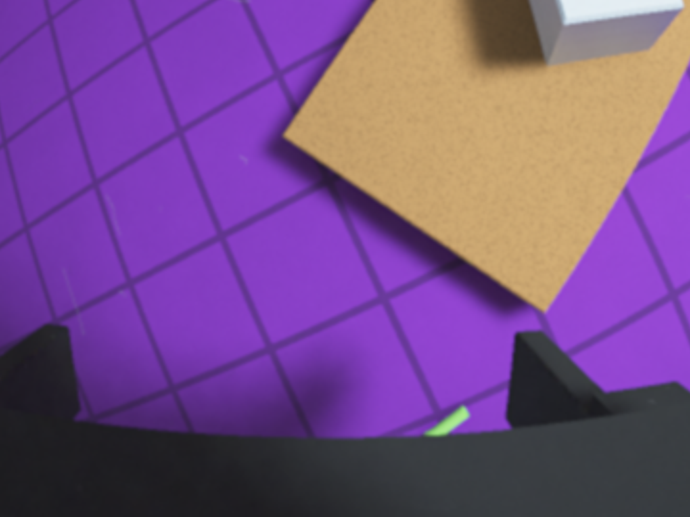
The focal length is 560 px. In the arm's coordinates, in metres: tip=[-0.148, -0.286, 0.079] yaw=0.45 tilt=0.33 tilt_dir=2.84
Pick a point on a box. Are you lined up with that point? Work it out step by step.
Box: at (476, 64)
Going straight down, the gripper lands at: (364, 328)
Gap right in the image ≈ 0.047 m
Gap up in the image ≈ 0.099 m
Image right, in the arm's axes = (cos(yaw), sin(yaw)) = (cos(0.45), sin(0.45)) = (0.900, 0.435)
Image up, in the arm's axes = (-sin(yaw), cos(yaw)) = (-0.435, 0.900)
Move = gap right · image right + gap up · image up = 0.047 · (0.900, 0.435) + 0.099 · (-0.435, 0.900) = (-0.001, 0.110) m
New position = tip + move = (-0.148, -0.286) + (-0.001, 0.110) = (-0.149, -0.176) m
Length of the move = √((-0.001)² + 0.110²) = 0.110 m
Lined up (within 0.02 m)? 0.110 ≥ 0.02, so no
